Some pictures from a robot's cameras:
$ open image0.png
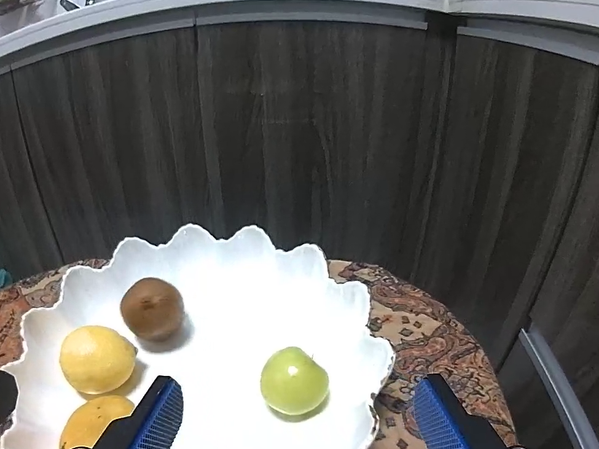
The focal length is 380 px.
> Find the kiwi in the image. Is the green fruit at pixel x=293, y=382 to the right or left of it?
right
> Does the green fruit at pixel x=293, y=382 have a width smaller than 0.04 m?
no
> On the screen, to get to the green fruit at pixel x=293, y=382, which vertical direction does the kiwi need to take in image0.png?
down
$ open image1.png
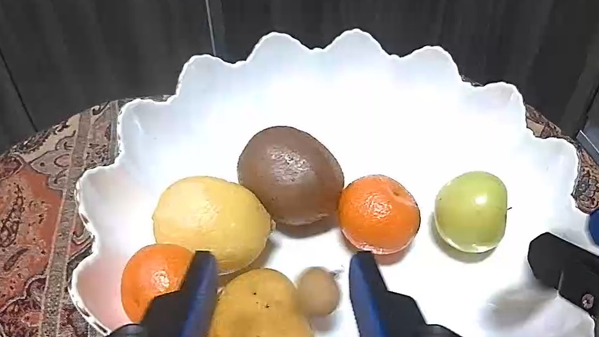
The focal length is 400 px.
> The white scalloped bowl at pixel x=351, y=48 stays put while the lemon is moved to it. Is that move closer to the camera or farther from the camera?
farther
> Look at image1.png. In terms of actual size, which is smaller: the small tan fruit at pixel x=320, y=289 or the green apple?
the small tan fruit
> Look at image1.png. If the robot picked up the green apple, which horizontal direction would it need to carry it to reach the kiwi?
left
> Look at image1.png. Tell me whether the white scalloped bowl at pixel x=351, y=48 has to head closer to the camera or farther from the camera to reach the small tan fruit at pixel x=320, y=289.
closer
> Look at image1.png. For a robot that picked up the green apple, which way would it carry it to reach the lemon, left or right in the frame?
left
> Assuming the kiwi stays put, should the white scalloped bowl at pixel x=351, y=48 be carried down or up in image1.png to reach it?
down
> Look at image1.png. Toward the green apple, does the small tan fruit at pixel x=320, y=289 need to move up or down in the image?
up
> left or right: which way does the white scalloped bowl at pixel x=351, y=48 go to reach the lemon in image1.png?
left
